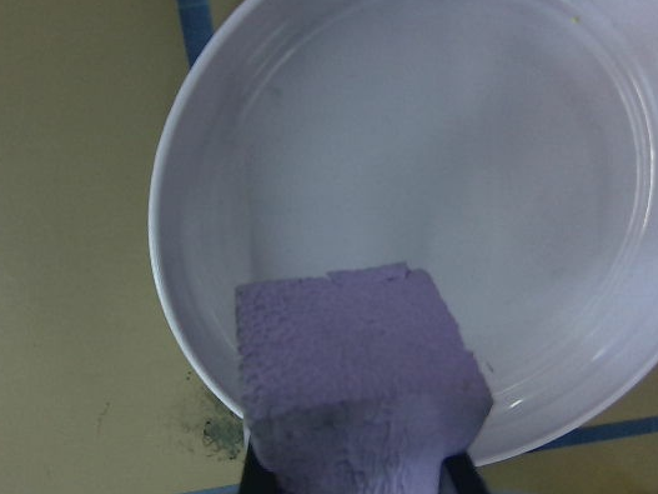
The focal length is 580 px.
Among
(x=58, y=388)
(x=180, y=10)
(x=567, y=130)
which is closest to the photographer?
(x=180, y=10)

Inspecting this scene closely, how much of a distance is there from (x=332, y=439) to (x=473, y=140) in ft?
0.414

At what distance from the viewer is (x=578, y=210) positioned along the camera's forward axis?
0.733ft

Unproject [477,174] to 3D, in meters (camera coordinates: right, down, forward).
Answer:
(0.054, -0.027, 0.214)

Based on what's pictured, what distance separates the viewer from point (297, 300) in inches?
6.04

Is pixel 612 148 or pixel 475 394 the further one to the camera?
pixel 612 148

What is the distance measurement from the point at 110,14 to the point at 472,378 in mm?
154

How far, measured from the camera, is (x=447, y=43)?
0.637 feet

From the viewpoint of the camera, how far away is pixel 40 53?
0.604ft

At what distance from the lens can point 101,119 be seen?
19.4cm

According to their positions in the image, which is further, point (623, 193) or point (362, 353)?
point (623, 193)

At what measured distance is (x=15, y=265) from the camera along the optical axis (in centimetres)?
21.0

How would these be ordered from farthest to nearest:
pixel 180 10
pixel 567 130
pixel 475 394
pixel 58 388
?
1. pixel 58 388
2. pixel 567 130
3. pixel 180 10
4. pixel 475 394

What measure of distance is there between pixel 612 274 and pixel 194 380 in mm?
173

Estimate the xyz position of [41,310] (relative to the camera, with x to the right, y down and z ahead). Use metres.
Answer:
(-0.110, 0.024, 0.218)

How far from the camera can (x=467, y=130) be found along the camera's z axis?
20.7cm

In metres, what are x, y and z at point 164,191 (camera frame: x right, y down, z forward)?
(-0.052, -0.017, 0.181)

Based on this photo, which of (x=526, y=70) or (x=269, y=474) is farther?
(x=526, y=70)

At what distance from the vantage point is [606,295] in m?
0.231

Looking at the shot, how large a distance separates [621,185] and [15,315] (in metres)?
0.234

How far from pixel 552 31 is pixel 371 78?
0.061 metres

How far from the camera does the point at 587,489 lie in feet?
0.939

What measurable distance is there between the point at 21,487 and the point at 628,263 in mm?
271
